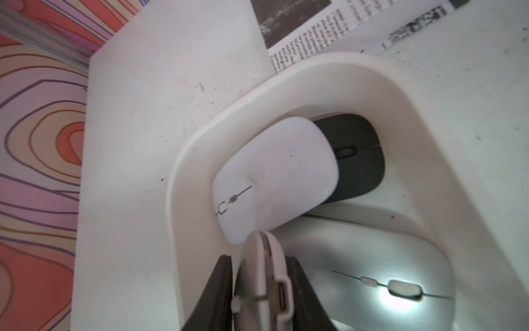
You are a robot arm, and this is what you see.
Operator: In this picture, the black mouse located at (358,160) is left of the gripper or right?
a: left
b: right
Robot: b: right
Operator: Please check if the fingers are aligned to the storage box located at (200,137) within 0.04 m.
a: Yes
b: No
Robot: b: No
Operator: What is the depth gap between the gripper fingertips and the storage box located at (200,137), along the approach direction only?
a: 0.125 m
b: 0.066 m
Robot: b: 0.066 m
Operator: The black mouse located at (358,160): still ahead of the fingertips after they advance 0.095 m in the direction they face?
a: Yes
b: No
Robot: b: No
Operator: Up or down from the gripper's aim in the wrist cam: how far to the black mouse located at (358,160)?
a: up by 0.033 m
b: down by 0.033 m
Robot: a: up by 0.033 m
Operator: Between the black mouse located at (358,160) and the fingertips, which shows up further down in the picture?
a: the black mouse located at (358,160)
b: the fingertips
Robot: b: the fingertips
